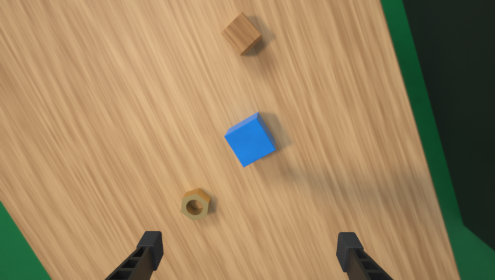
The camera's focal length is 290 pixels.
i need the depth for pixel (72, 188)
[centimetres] Its depth is about 37.3 centimeters.
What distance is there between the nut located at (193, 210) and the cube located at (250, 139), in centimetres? Around 12.8 centimeters.
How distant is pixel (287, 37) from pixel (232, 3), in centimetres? Around 6.7 centimeters, point to point.
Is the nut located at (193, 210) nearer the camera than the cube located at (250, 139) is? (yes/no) No
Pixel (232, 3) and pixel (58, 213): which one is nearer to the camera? That's pixel (232, 3).
